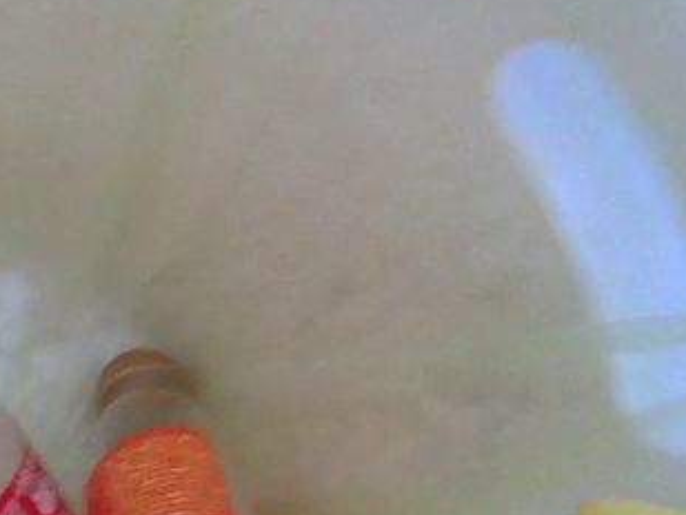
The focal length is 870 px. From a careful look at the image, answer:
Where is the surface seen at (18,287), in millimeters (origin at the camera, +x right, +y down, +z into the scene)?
(-129, 12, 333)

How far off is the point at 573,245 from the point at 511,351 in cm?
3.7

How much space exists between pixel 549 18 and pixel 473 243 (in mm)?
59

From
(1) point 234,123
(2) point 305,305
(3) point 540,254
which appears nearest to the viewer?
(3) point 540,254

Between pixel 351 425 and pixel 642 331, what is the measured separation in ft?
0.364

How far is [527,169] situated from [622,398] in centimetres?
5.1

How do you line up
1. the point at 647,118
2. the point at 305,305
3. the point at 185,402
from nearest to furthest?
the point at 647,118
the point at 305,305
the point at 185,402

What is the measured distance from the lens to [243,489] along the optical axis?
30.6 cm

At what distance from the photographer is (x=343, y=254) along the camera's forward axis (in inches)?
9.68

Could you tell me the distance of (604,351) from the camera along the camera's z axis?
0.629 ft

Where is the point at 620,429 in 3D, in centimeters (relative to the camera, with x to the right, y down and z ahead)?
(5.6, 3.5, 19.0)

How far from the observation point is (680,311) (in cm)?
17.6

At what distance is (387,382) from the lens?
10.14 inches

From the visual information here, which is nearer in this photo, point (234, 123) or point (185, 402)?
point (234, 123)

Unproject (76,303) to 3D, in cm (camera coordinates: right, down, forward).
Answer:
(-10.8, 1.9, 34.4)

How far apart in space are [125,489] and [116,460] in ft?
0.049

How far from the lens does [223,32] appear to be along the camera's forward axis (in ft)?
0.691

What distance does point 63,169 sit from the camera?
0.889 ft

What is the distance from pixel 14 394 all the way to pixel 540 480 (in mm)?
220

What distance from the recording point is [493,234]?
0.206 meters

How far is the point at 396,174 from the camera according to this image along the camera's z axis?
0.216 metres

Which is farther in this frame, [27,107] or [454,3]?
[27,107]
